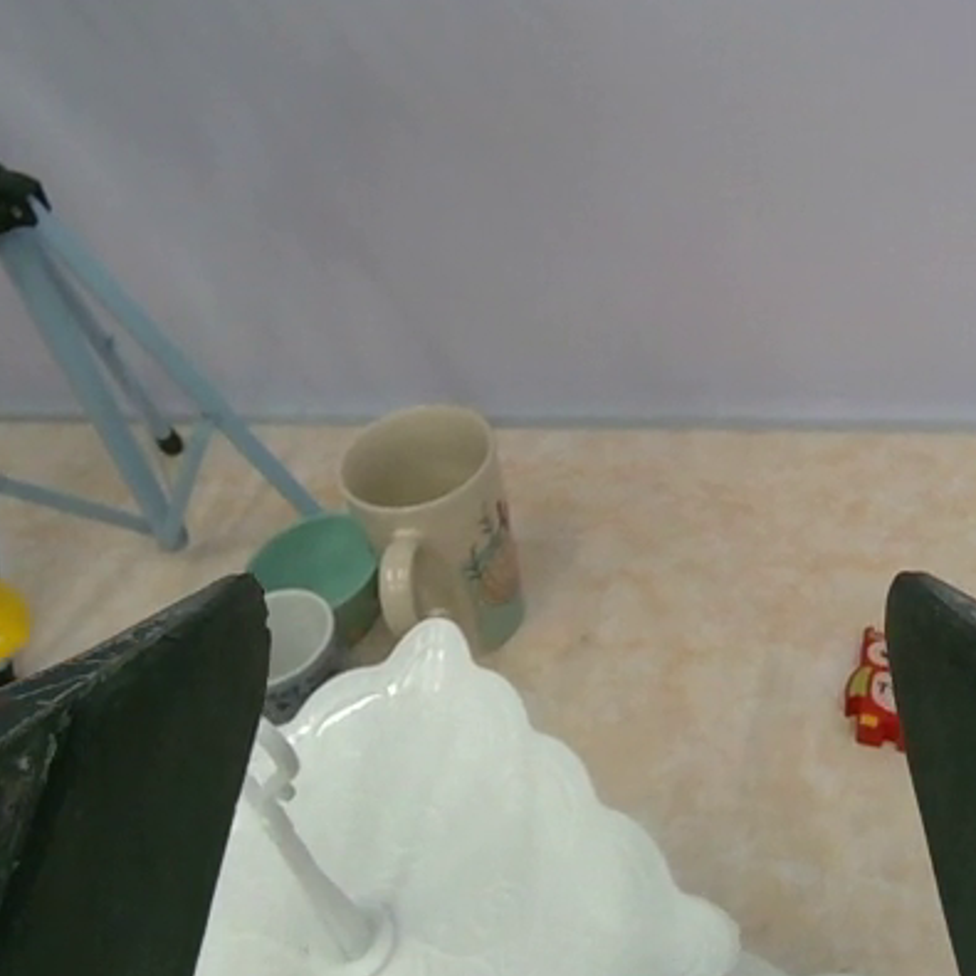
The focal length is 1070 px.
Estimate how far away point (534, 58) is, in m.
0.683
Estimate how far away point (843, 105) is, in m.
0.667
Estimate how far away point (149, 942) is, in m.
0.105
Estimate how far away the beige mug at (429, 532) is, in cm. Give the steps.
Physical span: about 7.8 cm
Endpoints: (373, 544), (506, 517)
Span in pixels = sqrt((506 - 373)^2 + (544 - 517)^2) = 136 px
Depth = focal length * physical span / span in pixels = 1070 * 7.8 / 136 = 61.4 cm
